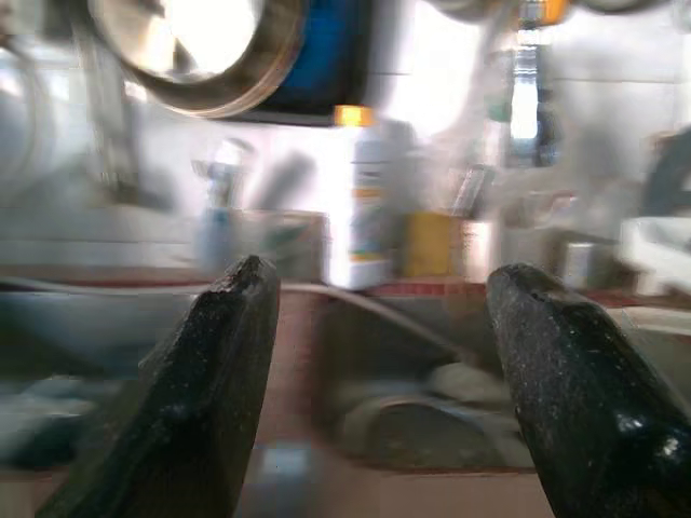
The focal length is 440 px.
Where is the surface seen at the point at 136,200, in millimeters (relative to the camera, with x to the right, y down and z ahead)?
(-303, -74, 626)

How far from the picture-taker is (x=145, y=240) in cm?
64.2

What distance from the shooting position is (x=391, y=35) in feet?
1.884

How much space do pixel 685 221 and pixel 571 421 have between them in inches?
25.40

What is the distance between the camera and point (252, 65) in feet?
1.700

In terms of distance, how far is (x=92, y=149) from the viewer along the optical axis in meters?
0.606

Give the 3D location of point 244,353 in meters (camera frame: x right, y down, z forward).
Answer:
(-0.017, 0.017, 0.071)

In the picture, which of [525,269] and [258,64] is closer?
[525,269]

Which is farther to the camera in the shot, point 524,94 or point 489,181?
point 489,181

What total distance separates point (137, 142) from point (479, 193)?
46.9 centimetres

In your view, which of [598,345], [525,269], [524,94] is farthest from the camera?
[524,94]

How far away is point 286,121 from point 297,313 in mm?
271

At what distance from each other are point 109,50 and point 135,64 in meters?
0.045

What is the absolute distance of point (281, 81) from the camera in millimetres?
542

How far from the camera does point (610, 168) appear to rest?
2.031 ft

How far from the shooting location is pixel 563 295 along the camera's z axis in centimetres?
7.9

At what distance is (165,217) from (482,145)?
44.6cm

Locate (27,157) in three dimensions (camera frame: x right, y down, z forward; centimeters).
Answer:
(-44.7, -13.2, 60.6)

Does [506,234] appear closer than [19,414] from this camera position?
No

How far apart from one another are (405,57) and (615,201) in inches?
13.26

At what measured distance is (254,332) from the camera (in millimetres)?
78

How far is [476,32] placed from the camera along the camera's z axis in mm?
574

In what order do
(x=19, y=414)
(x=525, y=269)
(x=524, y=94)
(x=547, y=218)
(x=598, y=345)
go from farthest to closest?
(x=547, y=218), (x=19, y=414), (x=524, y=94), (x=525, y=269), (x=598, y=345)
